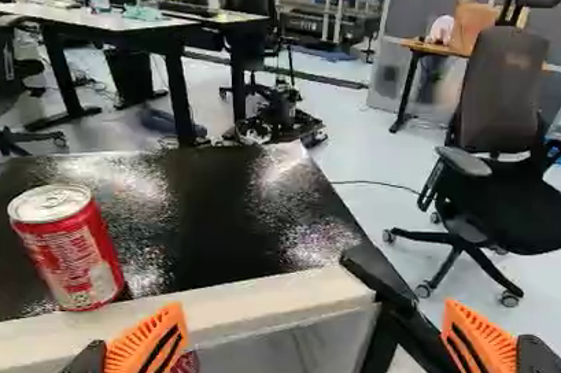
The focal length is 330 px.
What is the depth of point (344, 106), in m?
3.50
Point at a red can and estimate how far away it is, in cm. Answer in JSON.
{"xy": [56, 220], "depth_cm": 24.0}
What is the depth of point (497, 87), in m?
1.22
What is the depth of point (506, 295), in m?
1.44
